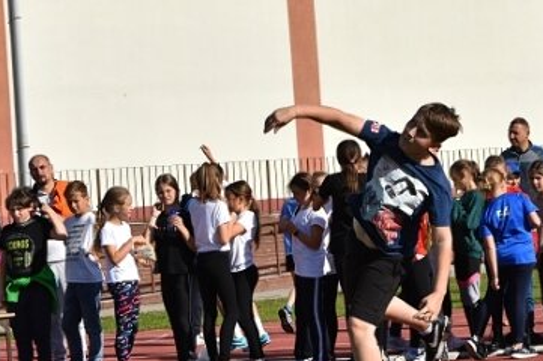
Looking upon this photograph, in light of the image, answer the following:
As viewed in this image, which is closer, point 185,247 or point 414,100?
point 185,247

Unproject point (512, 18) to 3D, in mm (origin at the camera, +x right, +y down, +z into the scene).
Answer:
(4717, -3167, 36589)

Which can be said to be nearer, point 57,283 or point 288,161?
point 57,283

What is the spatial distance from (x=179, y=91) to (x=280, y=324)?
35.8ft

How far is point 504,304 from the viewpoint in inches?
660

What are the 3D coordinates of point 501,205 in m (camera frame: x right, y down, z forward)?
(1.99, 0.21, 16.16)

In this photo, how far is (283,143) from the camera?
33.9 metres

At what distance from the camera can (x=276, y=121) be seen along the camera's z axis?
10044 millimetres

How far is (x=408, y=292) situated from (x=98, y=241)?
2737 mm

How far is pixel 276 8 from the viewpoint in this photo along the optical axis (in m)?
33.7

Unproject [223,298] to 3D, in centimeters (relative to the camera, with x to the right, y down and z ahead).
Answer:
(-41, 101, 1608)

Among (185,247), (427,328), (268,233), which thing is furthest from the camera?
(268,233)

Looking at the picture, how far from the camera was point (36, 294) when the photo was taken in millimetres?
16050

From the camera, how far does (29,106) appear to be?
31473mm

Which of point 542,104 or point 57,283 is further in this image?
point 542,104

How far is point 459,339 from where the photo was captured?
16.9 m

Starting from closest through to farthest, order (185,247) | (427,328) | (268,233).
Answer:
(427,328) → (185,247) → (268,233)

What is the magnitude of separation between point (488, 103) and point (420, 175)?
85.1 feet

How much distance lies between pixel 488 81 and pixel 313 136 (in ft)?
13.2

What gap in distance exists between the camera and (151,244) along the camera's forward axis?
1697 centimetres

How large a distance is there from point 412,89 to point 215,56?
13.4ft

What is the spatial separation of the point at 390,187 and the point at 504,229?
5.68 metres

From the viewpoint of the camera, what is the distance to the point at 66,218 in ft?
55.2
